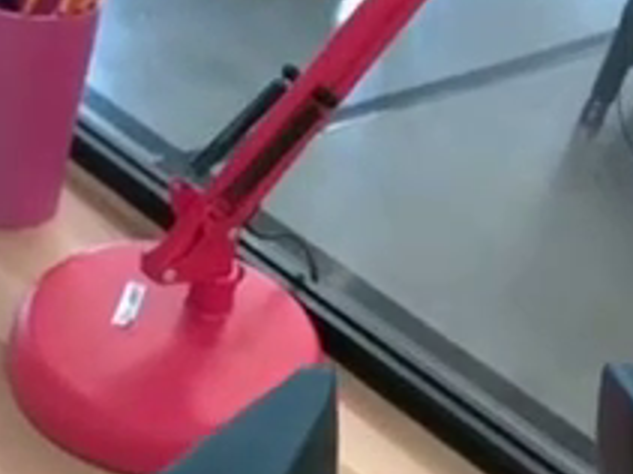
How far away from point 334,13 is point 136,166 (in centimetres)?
282.3

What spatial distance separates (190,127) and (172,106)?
10.7 cm

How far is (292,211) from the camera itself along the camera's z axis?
2.25 m

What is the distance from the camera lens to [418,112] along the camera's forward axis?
2.82 m

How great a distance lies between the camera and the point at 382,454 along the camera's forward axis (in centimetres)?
47.1

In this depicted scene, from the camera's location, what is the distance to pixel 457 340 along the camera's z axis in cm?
197.8

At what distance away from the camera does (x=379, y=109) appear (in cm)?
277.5

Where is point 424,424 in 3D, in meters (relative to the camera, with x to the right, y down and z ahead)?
(0.056, 0.095, 0.494)

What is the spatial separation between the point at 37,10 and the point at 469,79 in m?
2.70

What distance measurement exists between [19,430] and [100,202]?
7.42 inches

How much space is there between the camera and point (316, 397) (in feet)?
0.31

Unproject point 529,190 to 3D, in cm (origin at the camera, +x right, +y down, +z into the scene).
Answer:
(57.4, -12.6, 258.0)

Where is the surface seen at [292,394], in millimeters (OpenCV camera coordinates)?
(-2, 15, 97)

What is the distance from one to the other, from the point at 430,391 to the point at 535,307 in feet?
5.60

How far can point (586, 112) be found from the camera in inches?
120.24

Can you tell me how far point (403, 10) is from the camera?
1.506 feet

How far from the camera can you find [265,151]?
0.44m
